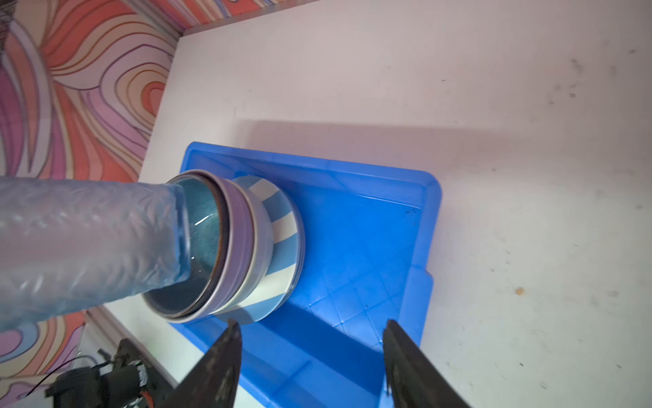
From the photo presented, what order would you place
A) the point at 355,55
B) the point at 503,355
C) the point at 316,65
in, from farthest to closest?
1. the point at 316,65
2. the point at 355,55
3. the point at 503,355

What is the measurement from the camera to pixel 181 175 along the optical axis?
26.0 cm

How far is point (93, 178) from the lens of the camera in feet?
1.926

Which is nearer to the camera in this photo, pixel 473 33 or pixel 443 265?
pixel 443 265

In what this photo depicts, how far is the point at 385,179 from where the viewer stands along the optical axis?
0.212 metres

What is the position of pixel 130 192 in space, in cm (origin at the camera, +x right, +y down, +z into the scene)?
(-11.1, -0.6, 13.9)

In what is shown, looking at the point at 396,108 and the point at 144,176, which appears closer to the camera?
the point at 396,108

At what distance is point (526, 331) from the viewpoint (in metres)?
0.219

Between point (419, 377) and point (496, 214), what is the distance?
249mm

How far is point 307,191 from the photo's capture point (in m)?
0.353

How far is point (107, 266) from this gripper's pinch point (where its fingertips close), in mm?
117

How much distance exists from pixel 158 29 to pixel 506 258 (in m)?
0.920

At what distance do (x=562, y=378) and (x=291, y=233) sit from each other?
29.3cm

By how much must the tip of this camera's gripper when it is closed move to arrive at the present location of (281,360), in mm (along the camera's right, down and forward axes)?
(-39, 133, 189)

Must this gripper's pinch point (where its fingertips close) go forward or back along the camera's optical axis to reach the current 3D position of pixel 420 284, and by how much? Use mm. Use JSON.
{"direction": "forward", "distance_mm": 88}

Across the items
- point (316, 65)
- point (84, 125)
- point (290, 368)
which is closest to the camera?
point (290, 368)

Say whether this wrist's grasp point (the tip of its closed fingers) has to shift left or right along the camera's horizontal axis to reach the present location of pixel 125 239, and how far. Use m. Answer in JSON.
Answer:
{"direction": "left", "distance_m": 0.105}

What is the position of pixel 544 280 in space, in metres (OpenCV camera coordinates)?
(0.223, 0.070, 0.219)

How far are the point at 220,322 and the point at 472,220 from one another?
349mm

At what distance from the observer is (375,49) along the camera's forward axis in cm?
34.7

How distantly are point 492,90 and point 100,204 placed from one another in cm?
37.9

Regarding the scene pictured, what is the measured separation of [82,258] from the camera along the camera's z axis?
118mm

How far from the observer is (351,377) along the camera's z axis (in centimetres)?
27.9

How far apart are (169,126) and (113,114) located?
15.9 centimetres

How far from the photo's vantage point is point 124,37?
59.0 cm

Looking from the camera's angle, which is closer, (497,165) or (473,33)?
(497,165)

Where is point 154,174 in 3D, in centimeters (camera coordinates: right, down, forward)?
(-40.3, -6.6, 57.8)
